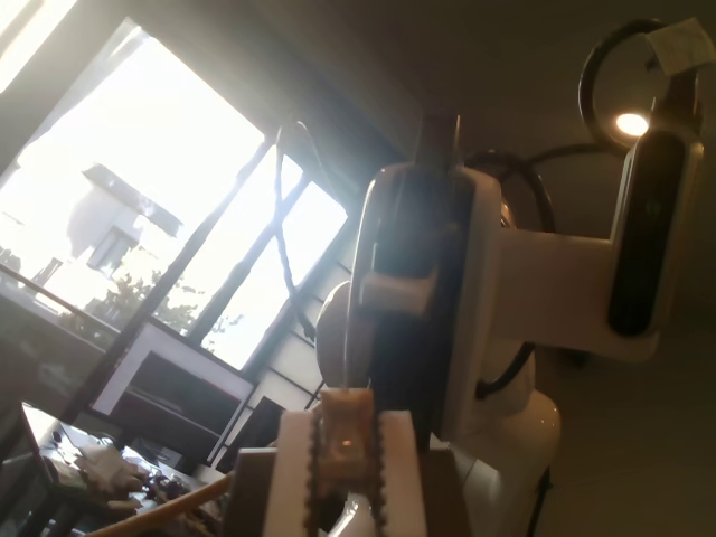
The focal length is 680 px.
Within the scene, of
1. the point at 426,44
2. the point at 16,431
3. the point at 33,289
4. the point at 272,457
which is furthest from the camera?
the point at 33,289

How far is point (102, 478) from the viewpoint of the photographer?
172.3 cm

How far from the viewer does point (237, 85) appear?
3238 millimetres

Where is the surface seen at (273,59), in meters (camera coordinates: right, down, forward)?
(-0.384, -0.956, 3.066)

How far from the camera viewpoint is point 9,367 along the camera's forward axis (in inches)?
112.70

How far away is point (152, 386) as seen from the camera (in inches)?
83.59

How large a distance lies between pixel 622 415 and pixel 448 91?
1.890 meters

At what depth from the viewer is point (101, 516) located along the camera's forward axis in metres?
1.637

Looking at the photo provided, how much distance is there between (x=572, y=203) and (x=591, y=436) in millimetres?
1297

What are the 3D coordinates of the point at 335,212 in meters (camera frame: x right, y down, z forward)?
(-0.141, -0.357, 3.945)

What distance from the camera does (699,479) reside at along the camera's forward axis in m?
2.999

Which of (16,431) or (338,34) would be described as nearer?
(16,431)

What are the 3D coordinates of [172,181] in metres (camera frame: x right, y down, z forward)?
(-0.887, -0.437, 3.255)

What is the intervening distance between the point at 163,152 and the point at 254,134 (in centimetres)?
48.1

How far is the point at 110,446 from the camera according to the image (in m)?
1.978

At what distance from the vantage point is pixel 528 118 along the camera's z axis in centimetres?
256.2

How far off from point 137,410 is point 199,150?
61.82 inches

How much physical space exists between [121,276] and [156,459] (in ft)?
4.044

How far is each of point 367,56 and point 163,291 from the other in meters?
1.446

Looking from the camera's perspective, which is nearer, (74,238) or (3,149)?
(3,149)

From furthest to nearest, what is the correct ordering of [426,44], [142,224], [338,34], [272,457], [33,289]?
1. [142,224]
2. [33,289]
3. [338,34]
4. [426,44]
5. [272,457]

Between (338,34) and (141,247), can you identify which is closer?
(338,34)

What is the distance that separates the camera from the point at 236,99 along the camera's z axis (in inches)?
127.00
